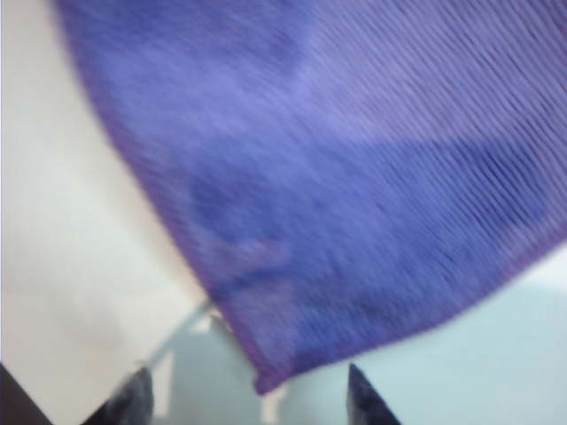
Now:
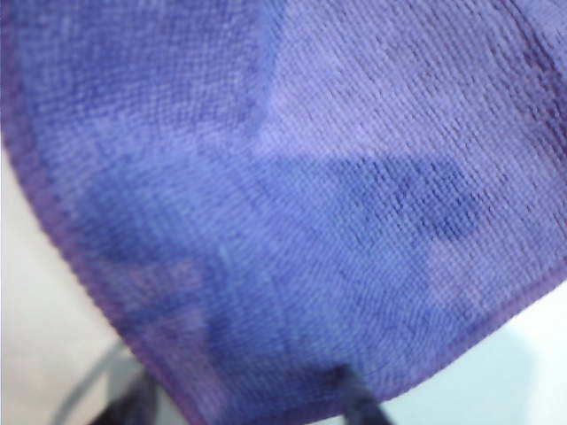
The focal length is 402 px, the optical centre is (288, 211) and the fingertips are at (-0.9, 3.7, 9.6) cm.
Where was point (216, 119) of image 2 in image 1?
[258, 56]
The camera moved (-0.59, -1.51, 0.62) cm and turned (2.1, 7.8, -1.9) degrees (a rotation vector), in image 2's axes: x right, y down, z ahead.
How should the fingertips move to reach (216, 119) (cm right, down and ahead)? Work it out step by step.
Match in image 1: (258, 56)
Lens distortion: small
With the camera's turn undone = (258, 56) rotated by (-2.1, -7.8, 1.9) degrees = (208, 68)
Disparity in y = 68 − 119 = -51 px
Pixels from centre = 68 − 211 = -143 px
Depth = (focal length × move down − pixels from centre × move ahead) ÷ disparity = (402 × (-1.51) − (-143) × 0.62) ÷ (-51) = (-607.02 − (-88.66)) ÷ (-51) = -518.36 ÷ (-51) = 10.2 cm
Right of the camera = (x − centre x) × depth ÷ focal length = (216 − 288) × 10.2 ÷ 402 = -1.8 cm
Down from the camera = (y − centre y) × depth ÷ focal length = (119 − 211) × 10.2 ÷ 402 = -2.3 cm
Offset = (right, down, depth) − fingertips = (-1.8, -2.3, 10.2) − (-0.9, 3.7, 9.6) = (-0.9, -6.0, 0.6) cm
Between the fingers? no
